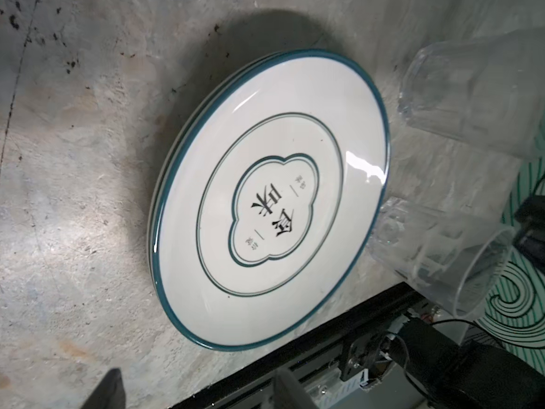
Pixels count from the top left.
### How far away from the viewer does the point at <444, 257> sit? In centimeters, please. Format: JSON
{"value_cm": 31.2}

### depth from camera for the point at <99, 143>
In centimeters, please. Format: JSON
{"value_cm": 14.9}

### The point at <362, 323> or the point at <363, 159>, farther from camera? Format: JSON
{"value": "point at <362, 323>"}

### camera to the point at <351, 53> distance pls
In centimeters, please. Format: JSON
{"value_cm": 25.1}

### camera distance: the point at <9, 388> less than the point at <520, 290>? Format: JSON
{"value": true}

